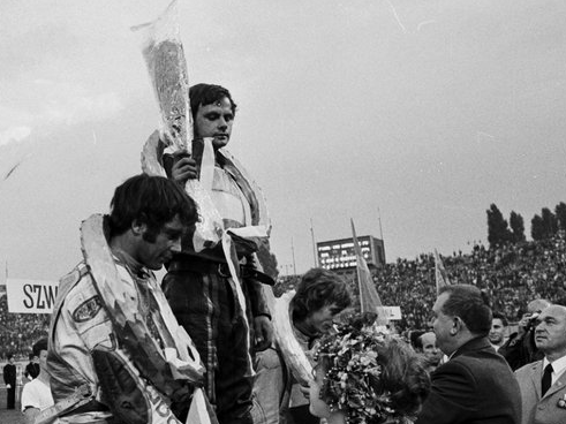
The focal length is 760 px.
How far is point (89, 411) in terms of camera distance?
2.32m

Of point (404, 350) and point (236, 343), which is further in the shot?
point (236, 343)

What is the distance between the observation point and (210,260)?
11.6ft

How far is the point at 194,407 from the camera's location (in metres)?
2.52

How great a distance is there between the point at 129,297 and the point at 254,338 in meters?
1.65

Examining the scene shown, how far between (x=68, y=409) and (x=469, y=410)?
1870mm

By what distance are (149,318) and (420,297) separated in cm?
3927

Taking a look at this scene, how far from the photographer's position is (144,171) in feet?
12.2

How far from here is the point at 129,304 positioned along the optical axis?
2.33 meters

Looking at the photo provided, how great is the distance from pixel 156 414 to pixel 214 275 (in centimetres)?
134

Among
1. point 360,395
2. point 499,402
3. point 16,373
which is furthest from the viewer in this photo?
point 16,373

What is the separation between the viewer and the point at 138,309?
2361 millimetres

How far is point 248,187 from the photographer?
4041mm

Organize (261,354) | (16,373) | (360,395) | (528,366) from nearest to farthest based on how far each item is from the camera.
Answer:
(360,395)
(261,354)
(528,366)
(16,373)

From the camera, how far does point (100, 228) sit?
253 centimetres

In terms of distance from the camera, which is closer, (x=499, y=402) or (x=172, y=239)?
(x=172, y=239)

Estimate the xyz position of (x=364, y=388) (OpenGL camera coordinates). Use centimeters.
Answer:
(27, -58, -255)

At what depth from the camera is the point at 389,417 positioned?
2.59 meters

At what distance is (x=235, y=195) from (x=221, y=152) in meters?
0.29

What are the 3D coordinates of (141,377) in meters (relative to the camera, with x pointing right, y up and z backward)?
(-0.43, -0.50, -2.28)

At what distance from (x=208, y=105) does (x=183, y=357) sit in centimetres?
183

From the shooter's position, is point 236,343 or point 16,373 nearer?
point 236,343

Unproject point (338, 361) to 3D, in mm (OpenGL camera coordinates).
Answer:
(185, -508, -2617)
